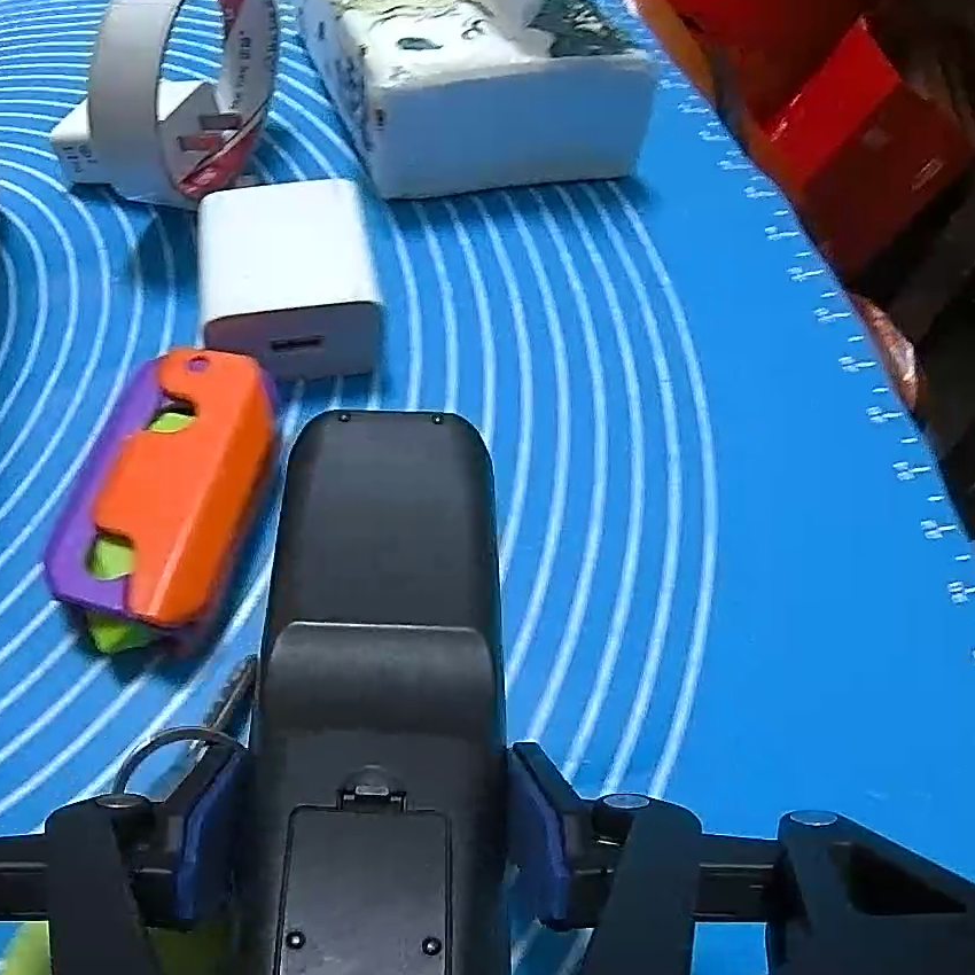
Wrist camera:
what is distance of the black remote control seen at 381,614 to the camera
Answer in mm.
135 millimetres

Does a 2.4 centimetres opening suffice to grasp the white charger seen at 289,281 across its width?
no

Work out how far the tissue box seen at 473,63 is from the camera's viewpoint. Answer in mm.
215 millimetres

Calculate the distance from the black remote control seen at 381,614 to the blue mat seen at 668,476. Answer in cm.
11.1 centimetres

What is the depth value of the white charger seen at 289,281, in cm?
20.3 centimetres

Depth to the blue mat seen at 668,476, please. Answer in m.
0.212 metres

